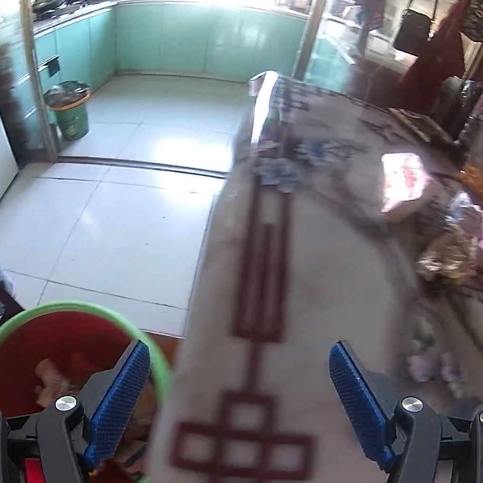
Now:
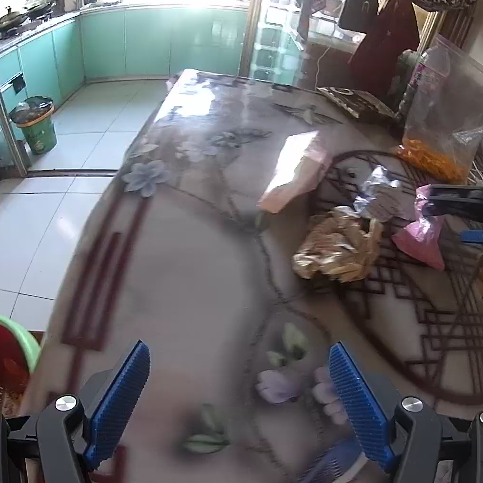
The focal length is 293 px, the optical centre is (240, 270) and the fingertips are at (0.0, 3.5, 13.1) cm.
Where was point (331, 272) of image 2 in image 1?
[454, 276]
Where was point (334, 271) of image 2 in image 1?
[456, 276]
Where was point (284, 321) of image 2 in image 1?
[418, 315]
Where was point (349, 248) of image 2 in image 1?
[466, 258]
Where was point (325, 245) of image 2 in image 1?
[448, 254]
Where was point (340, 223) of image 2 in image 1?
[458, 238]
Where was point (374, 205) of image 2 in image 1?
[463, 224]
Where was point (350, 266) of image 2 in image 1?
[469, 272]
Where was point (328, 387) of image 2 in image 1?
[450, 369]
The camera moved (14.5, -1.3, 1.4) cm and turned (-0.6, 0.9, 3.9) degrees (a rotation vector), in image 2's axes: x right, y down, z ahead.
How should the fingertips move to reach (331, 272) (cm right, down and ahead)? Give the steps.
Match in image 1: (454, 276)
Lens distortion: too large to triangulate
Depth by eye ≈ 23.7 cm
Right of the camera ≈ 7.7 cm
Down from the camera ≈ 0.2 cm
Offset = (right, down, depth) − fingertips = (7.7, 0.2, 23.7) − (0.0, 3.5, 13.1) = (7.7, -3.3, 10.6) cm
Would closing now pinch that exact spot? no
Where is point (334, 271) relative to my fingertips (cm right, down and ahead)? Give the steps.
Match in image 1: (456, 276)
Lens distortion: too large to triangulate
Depth by eye ≈ 23.6 cm
Right of the camera ≈ 7.9 cm
Down from the camera ≈ 0.1 cm
Offset = (right, down, depth) − fingertips = (7.9, 0.1, 23.6) − (0.0, 3.5, 13.1) = (7.9, -3.4, 10.5) cm
Would closing now pinch that exact spot? no
